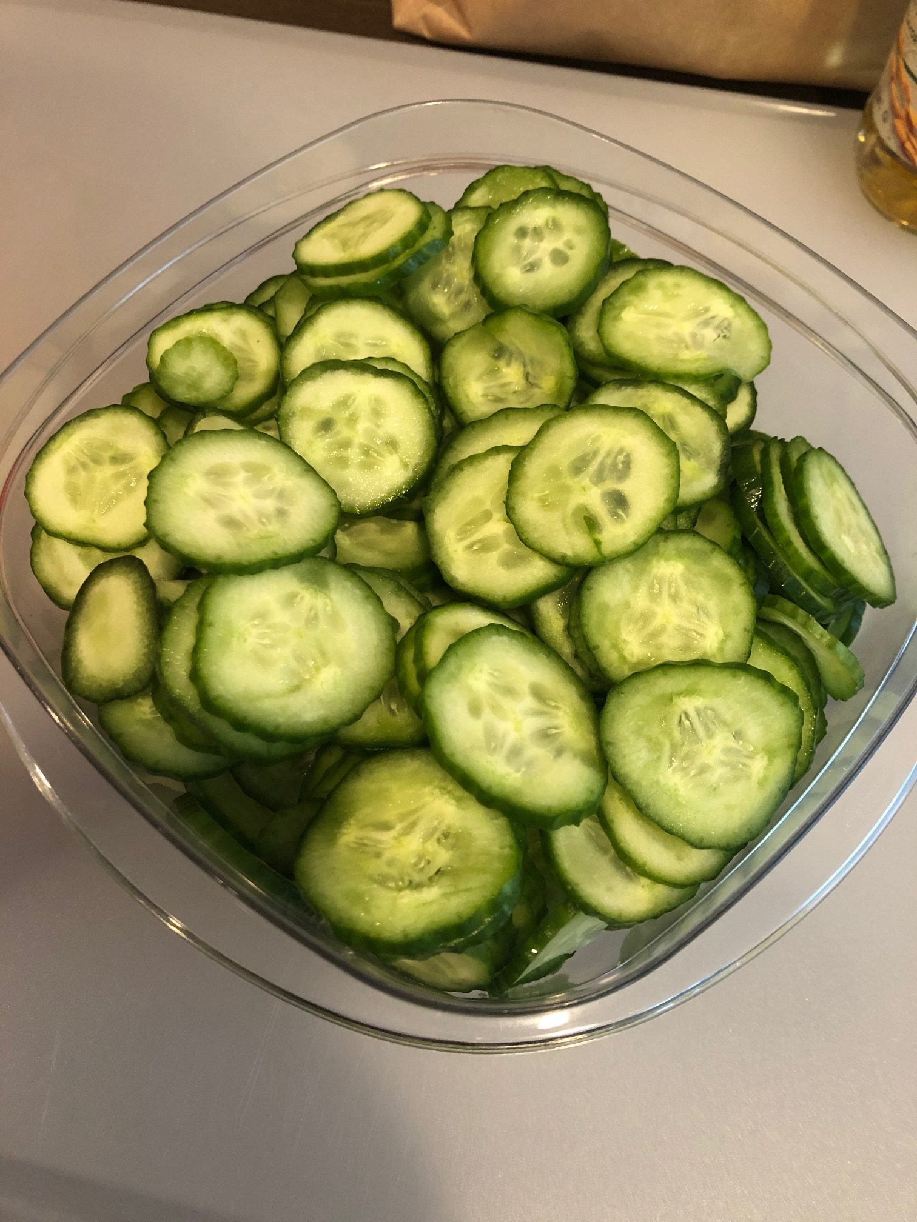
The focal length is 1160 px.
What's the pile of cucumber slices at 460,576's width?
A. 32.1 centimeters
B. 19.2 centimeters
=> B
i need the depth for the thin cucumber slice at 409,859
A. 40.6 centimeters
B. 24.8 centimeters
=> B
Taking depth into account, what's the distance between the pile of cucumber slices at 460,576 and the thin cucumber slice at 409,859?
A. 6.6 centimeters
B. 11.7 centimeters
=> A
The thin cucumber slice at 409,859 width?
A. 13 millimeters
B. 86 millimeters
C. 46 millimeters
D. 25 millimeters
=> C
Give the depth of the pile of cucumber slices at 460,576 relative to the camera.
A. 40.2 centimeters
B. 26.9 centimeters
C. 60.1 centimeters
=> B
